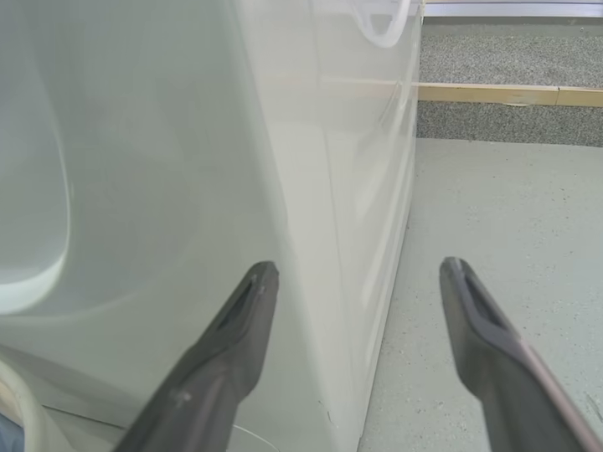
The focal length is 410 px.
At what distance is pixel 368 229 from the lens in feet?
1.02

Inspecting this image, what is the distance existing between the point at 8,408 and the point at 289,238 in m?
0.29

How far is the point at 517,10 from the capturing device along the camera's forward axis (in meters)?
0.85

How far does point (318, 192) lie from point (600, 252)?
56.8 cm

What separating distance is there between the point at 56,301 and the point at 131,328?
44 millimetres

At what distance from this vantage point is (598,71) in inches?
27.72

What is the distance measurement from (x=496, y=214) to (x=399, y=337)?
0.936 ft

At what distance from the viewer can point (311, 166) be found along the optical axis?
0.17 m

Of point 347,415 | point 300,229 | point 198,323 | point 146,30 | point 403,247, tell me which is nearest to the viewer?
point 146,30

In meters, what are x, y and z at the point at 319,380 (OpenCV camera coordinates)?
(0.010, 0.090, 0.244)

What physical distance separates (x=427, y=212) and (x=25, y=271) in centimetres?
54.7

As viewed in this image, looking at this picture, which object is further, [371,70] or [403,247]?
[403,247]

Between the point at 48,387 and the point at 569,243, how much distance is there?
65.7cm

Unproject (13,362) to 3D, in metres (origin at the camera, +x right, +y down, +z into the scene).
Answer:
(-0.226, 0.108, 0.353)

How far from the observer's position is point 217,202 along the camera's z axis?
15.1cm

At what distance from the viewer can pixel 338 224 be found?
228 mm

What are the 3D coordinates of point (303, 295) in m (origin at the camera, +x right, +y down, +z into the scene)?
(0.001, 0.032, 0.190)

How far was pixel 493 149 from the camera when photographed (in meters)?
0.77

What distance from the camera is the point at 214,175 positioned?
0.14 meters

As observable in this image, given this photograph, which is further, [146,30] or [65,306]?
[65,306]

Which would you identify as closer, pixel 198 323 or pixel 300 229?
pixel 300 229

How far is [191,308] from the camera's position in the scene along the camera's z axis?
0.21 meters

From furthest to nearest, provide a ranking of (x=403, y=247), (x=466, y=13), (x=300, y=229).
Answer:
(x=466, y=13) → (x=403, y=247) → (x=300, y=229)
